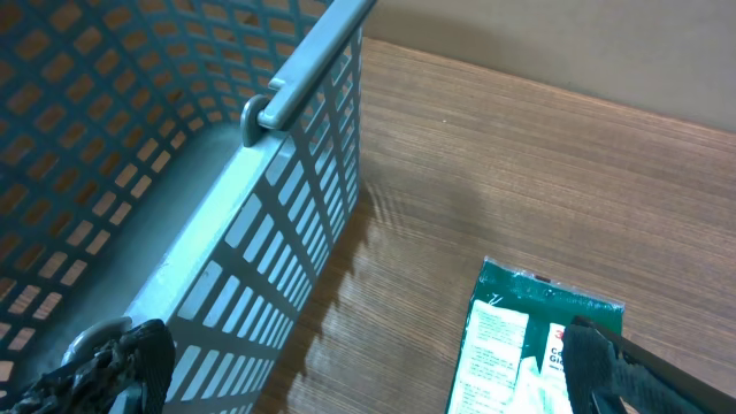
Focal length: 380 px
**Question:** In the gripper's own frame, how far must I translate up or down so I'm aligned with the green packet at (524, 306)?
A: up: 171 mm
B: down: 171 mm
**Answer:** B

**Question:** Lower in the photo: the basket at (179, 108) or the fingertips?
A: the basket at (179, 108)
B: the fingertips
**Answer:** B

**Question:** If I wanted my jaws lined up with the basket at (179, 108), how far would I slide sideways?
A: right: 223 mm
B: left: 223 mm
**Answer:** B

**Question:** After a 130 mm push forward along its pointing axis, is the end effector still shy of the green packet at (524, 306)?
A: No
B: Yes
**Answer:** B

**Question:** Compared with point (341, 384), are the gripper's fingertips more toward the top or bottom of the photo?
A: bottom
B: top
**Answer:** B

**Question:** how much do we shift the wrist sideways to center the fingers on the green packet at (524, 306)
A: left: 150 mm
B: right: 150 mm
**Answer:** B

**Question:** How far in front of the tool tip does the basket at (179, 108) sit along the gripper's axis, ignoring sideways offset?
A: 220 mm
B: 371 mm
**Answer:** B

